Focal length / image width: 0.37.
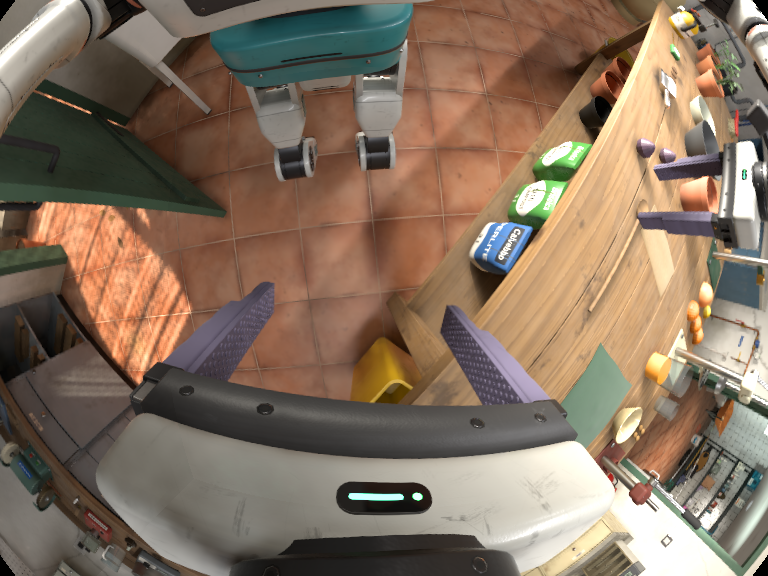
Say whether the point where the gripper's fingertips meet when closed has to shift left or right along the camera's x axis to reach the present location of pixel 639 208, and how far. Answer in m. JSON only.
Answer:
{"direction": "right", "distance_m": 0.600}

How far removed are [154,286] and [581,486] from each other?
5.664ft

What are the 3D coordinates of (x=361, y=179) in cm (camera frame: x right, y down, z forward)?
(-10.2, -49.3, 121.4)

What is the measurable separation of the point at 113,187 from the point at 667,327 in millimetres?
1577

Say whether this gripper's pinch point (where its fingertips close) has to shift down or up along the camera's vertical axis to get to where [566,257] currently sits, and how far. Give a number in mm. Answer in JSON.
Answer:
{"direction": "up", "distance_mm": 71}

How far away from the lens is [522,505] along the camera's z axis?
0.043m

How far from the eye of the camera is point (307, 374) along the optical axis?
4.428 ft

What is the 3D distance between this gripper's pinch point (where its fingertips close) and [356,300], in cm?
110.9

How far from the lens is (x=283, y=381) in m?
1.344

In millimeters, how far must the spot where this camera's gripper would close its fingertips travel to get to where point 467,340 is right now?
82

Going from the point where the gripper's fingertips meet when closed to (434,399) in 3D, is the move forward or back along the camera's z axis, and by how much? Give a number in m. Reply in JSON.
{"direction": "forward", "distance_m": 0.251}

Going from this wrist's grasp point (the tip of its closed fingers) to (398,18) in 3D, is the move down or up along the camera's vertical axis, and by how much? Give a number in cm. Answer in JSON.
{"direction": "up", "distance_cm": 35.1}

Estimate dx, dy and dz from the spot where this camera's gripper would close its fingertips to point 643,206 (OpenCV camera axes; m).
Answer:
(0.620, -0.205, 0.230)

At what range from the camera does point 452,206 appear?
4.189 feet

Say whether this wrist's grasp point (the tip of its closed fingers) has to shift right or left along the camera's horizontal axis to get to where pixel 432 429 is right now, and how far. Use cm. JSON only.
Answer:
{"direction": "right", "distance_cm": 3.1}

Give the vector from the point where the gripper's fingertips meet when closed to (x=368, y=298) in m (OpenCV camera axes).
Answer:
(-0.055, 0.033, 1.106)

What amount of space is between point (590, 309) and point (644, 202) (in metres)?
0.313

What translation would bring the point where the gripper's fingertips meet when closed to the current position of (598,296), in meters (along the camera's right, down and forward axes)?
(0.449, 0.001, 0.246)

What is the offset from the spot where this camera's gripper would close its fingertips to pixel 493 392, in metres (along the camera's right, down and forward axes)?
(0.071, 0.036, -0.083)

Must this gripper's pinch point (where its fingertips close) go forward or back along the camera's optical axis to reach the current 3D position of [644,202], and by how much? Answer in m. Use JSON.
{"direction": "forward", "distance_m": 0.229}
